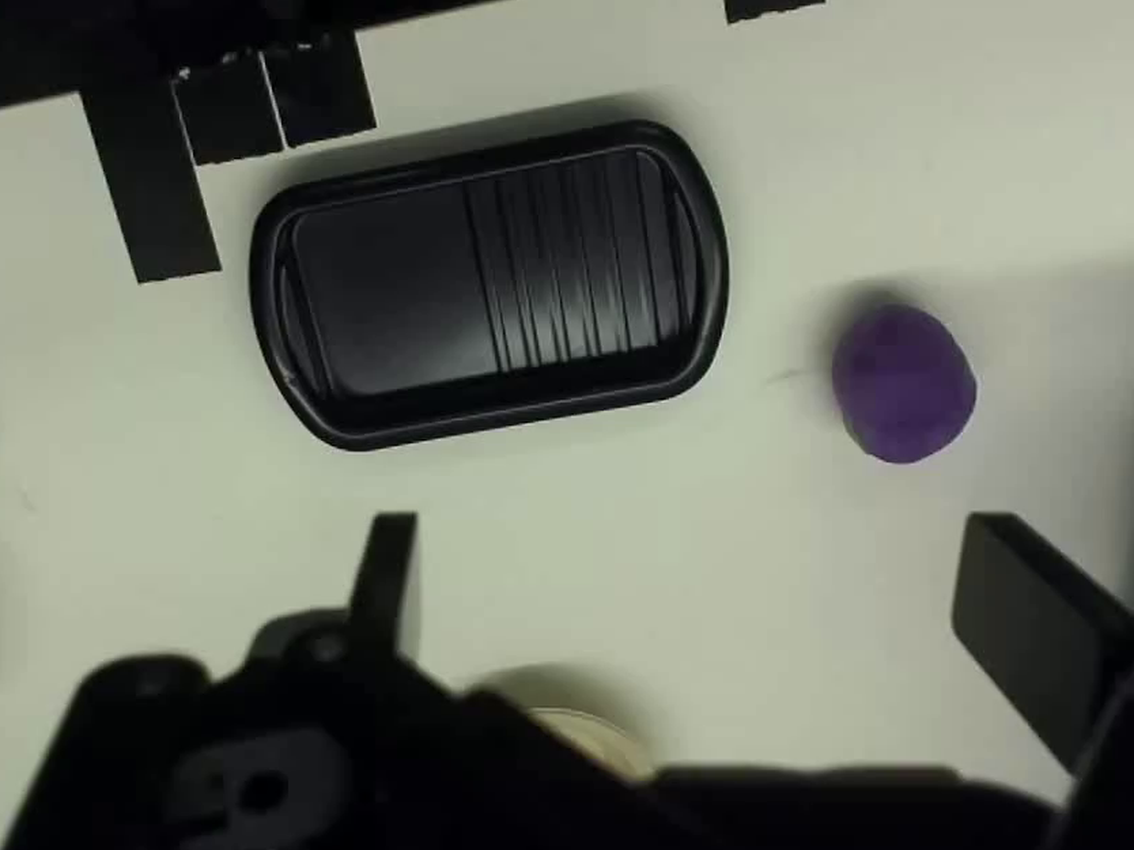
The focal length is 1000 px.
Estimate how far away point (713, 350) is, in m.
0.56
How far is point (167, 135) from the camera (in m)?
0.54
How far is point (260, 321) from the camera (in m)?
0.57
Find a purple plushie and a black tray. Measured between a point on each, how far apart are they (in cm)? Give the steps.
Purple plushie: at (903, 384), depth ≈ 53.6 cm
Black tray: at (415, 293), depth ≈ 57.1 cm
Gap in the image plane ≈ 27.0 cm
Depth gap = 57.1 - 53.6 = 3.5 cm
Total distance = √(gap in the image plane² + depth gap²) = √(27.0² + 3.5²) = 27.2 cm
